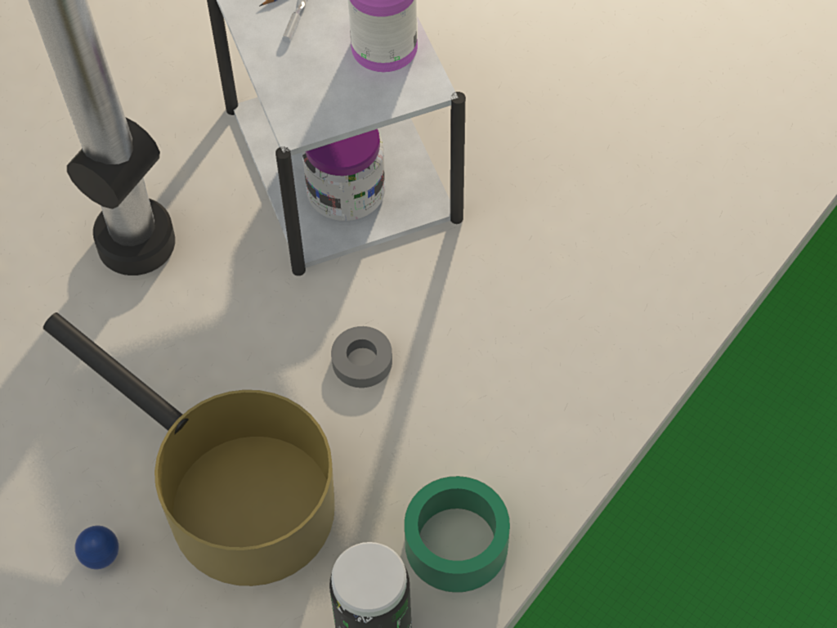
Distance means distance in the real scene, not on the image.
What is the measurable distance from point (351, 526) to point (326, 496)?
91mm

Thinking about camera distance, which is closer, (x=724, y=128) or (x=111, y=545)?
(x=111, y=545)

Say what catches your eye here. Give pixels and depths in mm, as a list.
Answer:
- jar (370, 589): 1517 mm

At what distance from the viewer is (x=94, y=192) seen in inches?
68.66

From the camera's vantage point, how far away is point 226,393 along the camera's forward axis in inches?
66.03

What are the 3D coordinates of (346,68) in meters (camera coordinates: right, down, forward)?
(-0.072, -0.248, 1.730)

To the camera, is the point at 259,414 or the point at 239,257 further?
the point at 239,257

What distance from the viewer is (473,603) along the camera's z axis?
65.47 inches

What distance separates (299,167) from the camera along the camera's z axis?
1.92 metres

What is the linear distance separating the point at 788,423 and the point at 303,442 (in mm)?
1031

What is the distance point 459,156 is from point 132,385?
16.28 inches

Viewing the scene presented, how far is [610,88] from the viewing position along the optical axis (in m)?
1.99

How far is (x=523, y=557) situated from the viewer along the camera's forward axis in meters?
1.69

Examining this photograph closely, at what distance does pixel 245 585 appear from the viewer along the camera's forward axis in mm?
1673

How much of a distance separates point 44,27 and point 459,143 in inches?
17.54

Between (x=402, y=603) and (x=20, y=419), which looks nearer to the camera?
(x=402, y=603)

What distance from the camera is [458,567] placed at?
1631mm

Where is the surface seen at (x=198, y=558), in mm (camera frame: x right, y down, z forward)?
(-212, 236, 1649)
